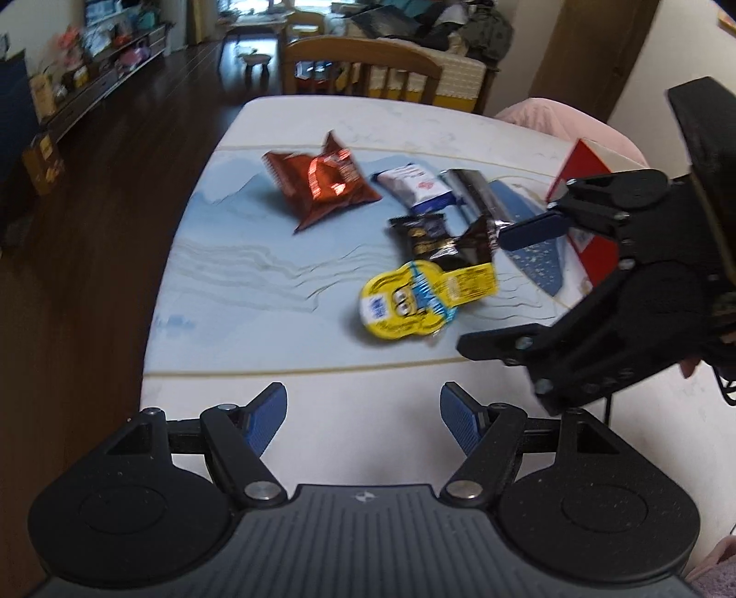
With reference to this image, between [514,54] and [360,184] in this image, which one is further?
[514,54]

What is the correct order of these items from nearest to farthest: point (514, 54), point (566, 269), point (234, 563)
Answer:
1. point (234, 563)
2. point (566, 269)
3. point (514, 54)

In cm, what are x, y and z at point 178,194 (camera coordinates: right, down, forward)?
(-87.3, -52.8, 138.9)

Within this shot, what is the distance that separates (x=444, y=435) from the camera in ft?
0.70

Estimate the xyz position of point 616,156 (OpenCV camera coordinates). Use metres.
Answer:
(0.348, -0.209, 0.347)

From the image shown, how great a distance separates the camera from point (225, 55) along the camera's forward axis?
2750 mm

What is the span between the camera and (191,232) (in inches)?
11.00

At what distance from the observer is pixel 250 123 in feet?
1.34

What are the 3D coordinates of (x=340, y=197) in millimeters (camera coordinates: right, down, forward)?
(-21, -98, 297)

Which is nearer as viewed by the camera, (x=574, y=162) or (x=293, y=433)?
(x=293, y=433)

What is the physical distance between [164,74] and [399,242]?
3.64 m

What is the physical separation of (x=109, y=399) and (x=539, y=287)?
1.14 meters

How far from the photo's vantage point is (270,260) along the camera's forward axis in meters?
0.27

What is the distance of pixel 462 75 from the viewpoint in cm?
161.0

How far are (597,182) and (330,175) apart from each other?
0.22m

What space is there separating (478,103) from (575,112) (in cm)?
132.7

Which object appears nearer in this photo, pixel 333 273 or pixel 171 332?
pixel 171 332

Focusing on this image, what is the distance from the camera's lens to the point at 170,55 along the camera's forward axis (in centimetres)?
278.9

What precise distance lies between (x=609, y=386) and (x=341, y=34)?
292.1 centimetres

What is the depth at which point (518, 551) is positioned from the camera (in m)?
0.04

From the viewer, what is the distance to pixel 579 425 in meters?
0.08

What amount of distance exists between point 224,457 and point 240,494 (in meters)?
0.01

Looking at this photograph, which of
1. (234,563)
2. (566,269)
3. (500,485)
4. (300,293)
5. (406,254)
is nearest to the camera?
(234,563)
